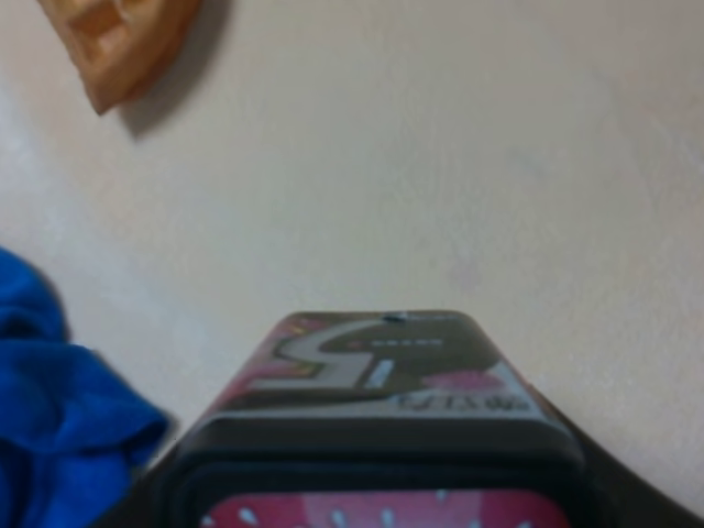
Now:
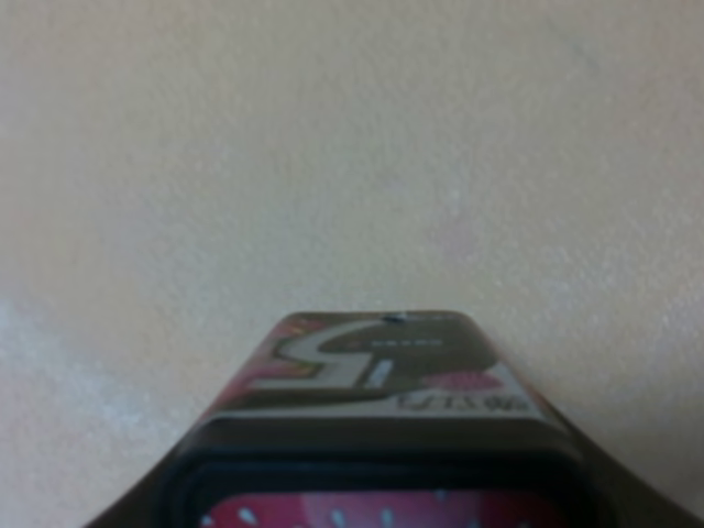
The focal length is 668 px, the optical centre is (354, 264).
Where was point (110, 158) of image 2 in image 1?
[266, 245]
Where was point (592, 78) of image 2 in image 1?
[542, 178]
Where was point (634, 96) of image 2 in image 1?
[568, 187]
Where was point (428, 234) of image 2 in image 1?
[453, 275]
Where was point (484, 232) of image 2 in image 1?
[487, 272]
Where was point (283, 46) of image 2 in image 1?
[361, 174]
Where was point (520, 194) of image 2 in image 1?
[506, 248]
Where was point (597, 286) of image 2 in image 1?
[559, 300]
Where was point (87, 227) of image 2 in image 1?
[253, 285]
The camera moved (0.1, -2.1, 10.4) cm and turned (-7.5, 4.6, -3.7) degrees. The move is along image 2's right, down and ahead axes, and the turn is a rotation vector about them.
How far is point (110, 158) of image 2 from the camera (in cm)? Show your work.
In image 1: (266, 245)
Lens distortion: small
With the camera's turn undone = (266, 245) rotated by (7.5, -4.6, 3.7) degrees = (214, 148)
Parallax in x = 214 - 110 = 104 px
Pixels from centre = 214 - 354 = -140 px
Depth = (focal length · move right - pixels from centre · move ahead) / parallax = (668 · 0.1 - (-140) · 10.4) / 104 = (66.8 - (-1456)) / 104 = 1522.8 / 104 = 14.6 cm
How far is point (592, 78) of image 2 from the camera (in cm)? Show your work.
In image 1: (542, 178)
Lens distortion: small
With the camera's turn undone = (542, 178) rotated by (7.5, -4.6, 3.7) degrees = (497, 101)
Parallax in x = 497 - 592 = -95 px
Pixels from centre = 497 - 354 = 143 px
Depth = (focal length · move right - pixels from centre · move ahead) / parallax = (668 · 0.1 - 143 · 10.4) / (-95) = (66.8 - 1487.2) / (-95) = -1420.4 / (-95) = 15.0 cm
